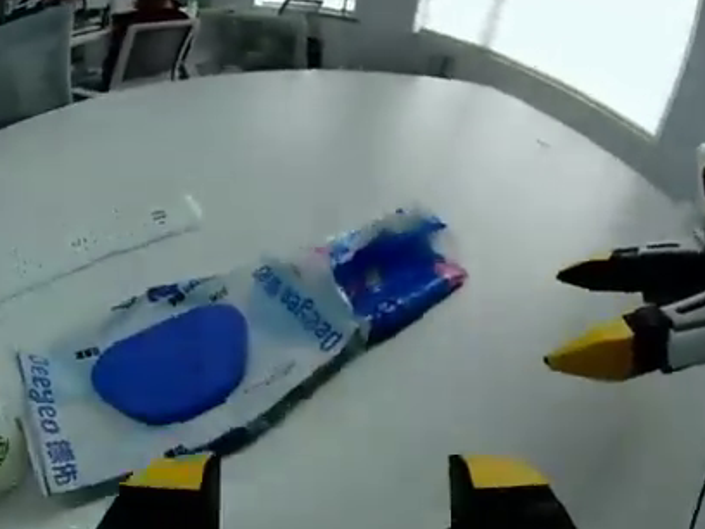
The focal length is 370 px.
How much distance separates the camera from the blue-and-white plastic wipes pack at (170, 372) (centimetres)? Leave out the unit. 19.9
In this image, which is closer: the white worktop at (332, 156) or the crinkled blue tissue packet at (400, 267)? crinkled blue tissue packet
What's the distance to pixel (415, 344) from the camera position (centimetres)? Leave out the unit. 26.0
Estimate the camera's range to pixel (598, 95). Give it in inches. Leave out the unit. 59.3
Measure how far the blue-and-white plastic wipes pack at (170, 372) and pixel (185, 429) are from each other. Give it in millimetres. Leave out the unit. 38
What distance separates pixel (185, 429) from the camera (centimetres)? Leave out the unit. 18.0
